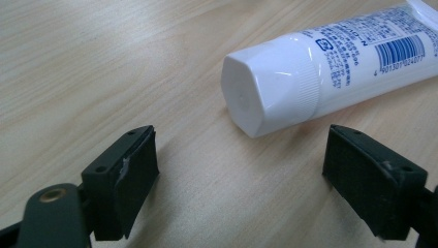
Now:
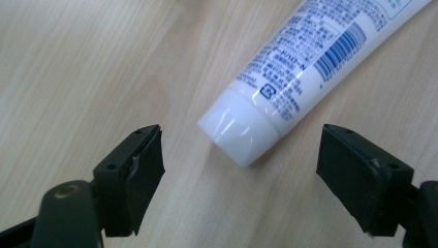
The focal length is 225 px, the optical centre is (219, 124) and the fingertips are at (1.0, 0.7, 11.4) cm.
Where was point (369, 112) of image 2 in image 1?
[407, 141]
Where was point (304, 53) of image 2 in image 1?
[367, 34]
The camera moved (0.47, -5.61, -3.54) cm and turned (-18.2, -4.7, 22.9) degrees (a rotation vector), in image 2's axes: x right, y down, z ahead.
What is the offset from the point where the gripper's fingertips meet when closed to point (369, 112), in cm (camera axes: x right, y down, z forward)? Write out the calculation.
In image 1: (407, 141)
Lens distortion: small
Corrected for the turn = (407, 141) rotated by (18.2, 4.7, -22.9) degrees = (434, -25)
Shift in y = -25 − 112 = -137 px
Pixels from centre = -25 − 124 = -149 px
Depth = (focal length × move down − pixels from centre × move ahead) ÷ shift = (225 × (-5.61) − (-149) × (-3.54)) ÷ (-137) = (-1262.25 − 527.46) ÷ (-137) = -1789.71 ÷ (-137) = 13.1 cm
Right of the camera = (x − centre x) × depth ÷ focal length = (369 − 219) × 13.1 ÷ 225 = 8.7 cm
Down from the camera = (y − centre y) × depth ÷ focal length = (112 − 124) × 13.1 ÷ 225 = -0.7 cm
Offset = (right, down, depth) − fingertips = (8.7, -0.7, 13.1) − (1.0, 0.7, 11.4) = (7.7, -1.4, 1.7) cm
If I closed now, would that point be between the fingertips? no
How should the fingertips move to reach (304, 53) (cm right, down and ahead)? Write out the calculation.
In image 1: (367, 34)
Lens distortion: small
Corrected for the turn = (367, 34) rotated by (18.2, 4.7, -22.9) degrees = (360, -153)
Shift in y = -153 − 53 = -206 px
Pixels from centre = -153 − 124 = -277 px
Depth = (focal length × move down − pixels from centre × move ahead) ÷ shift = (225 × (-5.61) − (-277) × (-3.54)) ÷ (-206) = (-1262.25 − 980.58) ÷ (-206) = -2242.83 ÷ (-206) = 10.9 cm
Right of the camera = (x − centre x) × depth ÷ focal length = (304 − 219) × 10.9 ÷ 225 = 4.1 cm
Down from the camera = (y − centre y) × depth ÷ focal length = (53 − 124) × 10.9 ÷ 225 = -3.4 cm
Offset = (right, down, depth) − fingertips = (4.1, -3.4, 10.9) − (1.0, 0.7, 11.4) = (3.1, -4.1, -0.5) cm
If I closed now, would that point be between the fingertips? no
